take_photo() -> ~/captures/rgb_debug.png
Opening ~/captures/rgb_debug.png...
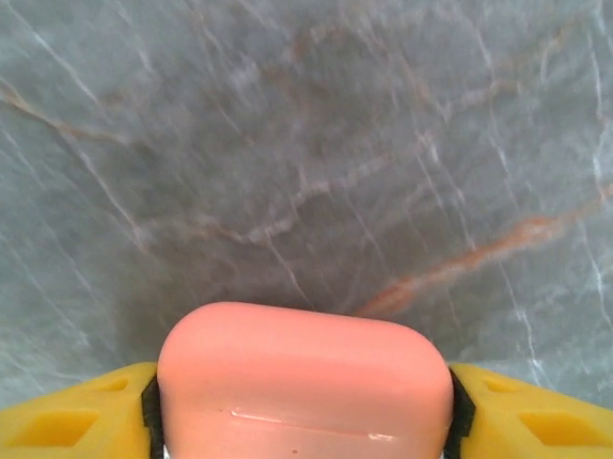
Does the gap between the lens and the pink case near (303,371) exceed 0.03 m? yep
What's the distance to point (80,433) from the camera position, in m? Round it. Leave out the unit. 0.07
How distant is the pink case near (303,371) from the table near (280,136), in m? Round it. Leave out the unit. 0.05
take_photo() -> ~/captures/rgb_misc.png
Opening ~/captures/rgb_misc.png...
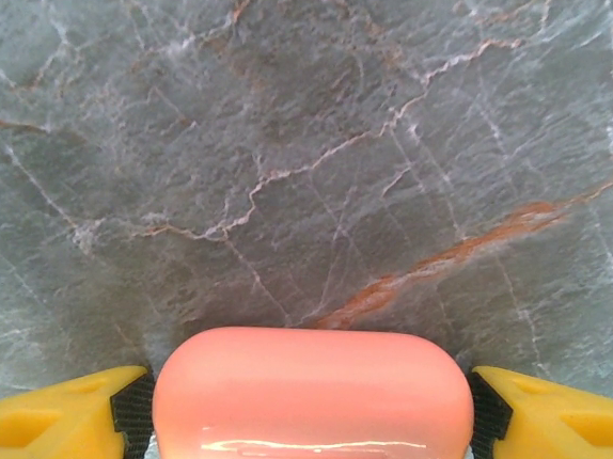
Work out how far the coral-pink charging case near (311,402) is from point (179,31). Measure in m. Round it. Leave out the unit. 0.06
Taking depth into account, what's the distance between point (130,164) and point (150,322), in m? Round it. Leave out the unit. 0.03
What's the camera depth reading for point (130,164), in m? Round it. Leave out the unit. 0.07
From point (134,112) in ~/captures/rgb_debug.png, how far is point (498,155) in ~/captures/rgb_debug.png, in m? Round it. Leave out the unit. 0.07
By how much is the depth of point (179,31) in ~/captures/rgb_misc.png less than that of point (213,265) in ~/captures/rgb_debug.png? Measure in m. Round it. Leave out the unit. 0.03
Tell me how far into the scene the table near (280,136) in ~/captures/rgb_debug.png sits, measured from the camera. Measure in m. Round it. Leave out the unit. 0.08
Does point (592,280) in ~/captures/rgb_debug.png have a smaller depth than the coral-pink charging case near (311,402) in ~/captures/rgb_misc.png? nope
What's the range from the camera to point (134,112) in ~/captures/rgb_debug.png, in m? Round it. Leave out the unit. 0.08
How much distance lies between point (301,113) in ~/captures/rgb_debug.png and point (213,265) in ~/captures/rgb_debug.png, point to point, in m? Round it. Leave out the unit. 0.04
